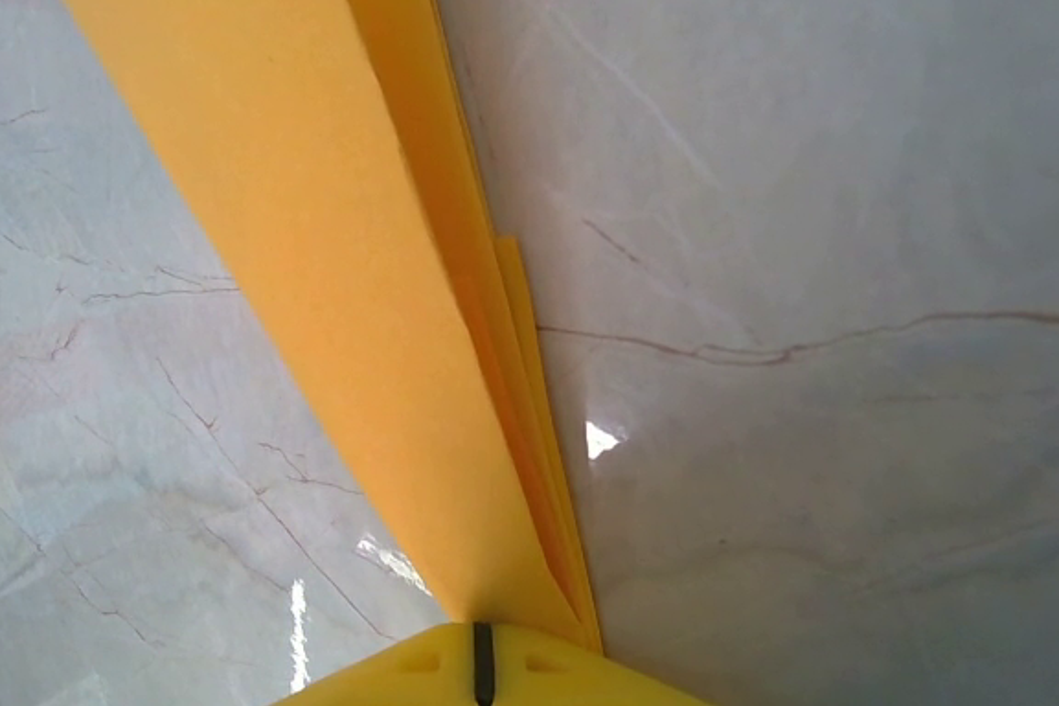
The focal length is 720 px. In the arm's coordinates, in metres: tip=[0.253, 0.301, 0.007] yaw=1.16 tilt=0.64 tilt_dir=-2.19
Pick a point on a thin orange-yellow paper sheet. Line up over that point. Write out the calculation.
Thin orange-yellow paper sheet: at (284, 78)
Where the gripper would land: (498, 654)
Offset right in the picture: about -0.026 m
Offset up in the picture: about 0.070 m
Picture right, in the arm's axes = (cos(yaw), sin(yaw)) = (cos(1.16), sin(1.16)) = (0.399, 0.917)
Picture up, in the arm's axes = (-sin(yaw), cos(yaw)) = (-0.917, 0.399)
Move = offset right * picture right + offset up * picture up = -0.026 * (0.399, 0.917) + 0.070 * (-0.917, 0.399) = (-0.075, 0.004) m
Goal = tip + move = (0.253, 0.301) + (-0.075, 0.004) = (0.178, 0.305) m
Length of the move = sqrt((-0.075)^2 + 0.004^2) = 0.075 m
Lined up already (within 0.02 m)? 0.075 >= 0.02, so no
